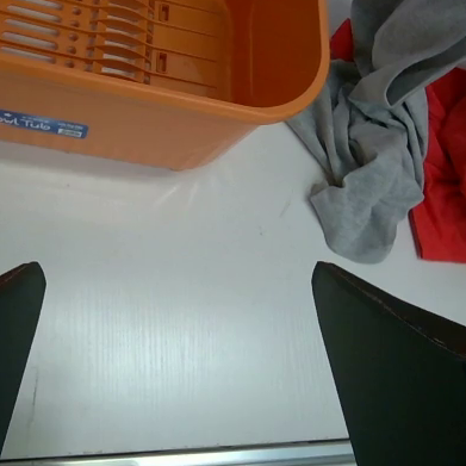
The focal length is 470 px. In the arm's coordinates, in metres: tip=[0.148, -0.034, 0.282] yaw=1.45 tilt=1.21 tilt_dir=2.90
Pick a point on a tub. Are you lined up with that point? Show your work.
Tub: pixel (191, 122)
Going straight down, the gripper lands at: (80, 329)
Offset right in the picture ≈ 0.055 m
Offset up in the picture ≈ 0.138 m
Picture right, in the arm's axes = (cos(yaw), sin(yaw)) = (cos(1.45), sin(1.45)) = (0.121, 0.993)
Picture up, in the arm's axes = (-sin(yaw), cos(yaw)) = (-0.993, 0.121)
Move = offset right × picture right + offset up × picture up = 0.055 × (0.121, 0.993) + 0.138 × (-0.993, 0.121) = (-0.130, 0.071) m
New position = tip + move = (0.148, -0.034) + (-0.130, 0.071) = (0.018, 0.037) m
Distance to move = √((-0.130)² + 0.071²) = 0.148 m
Lined up (within 0.02 m)? 0.148 ≥ 0.02, so no
